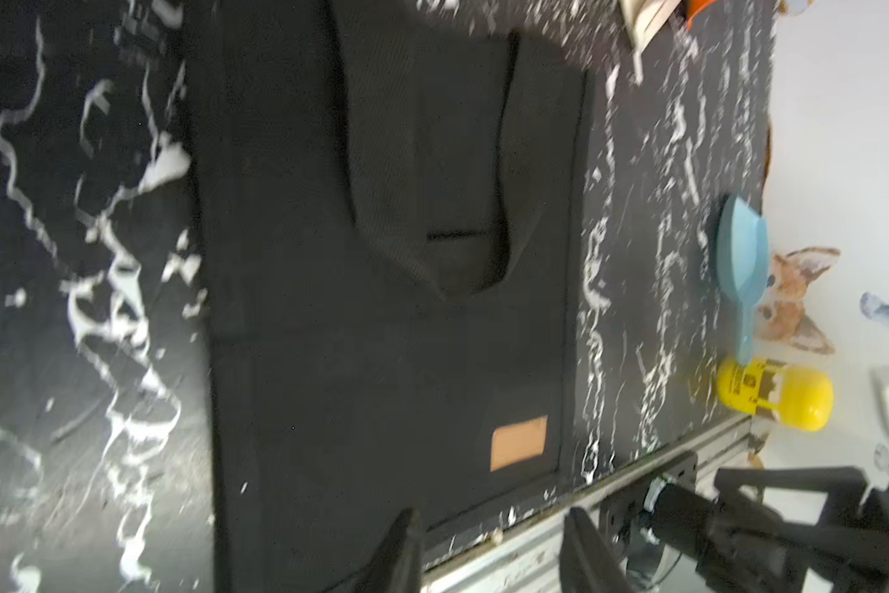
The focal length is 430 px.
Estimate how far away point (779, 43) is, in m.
0.67
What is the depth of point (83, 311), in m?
0.18
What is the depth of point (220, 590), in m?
0.22
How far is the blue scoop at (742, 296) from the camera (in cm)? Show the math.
Real span ≈ 20.7 cm
Edge pixels: (742, 199), (742, 364)
Span in the image = 364 − 199 = 165 px
Distance = focal length × real span / span in the image = 430 × 20.7 / 165 = 53.9 cm
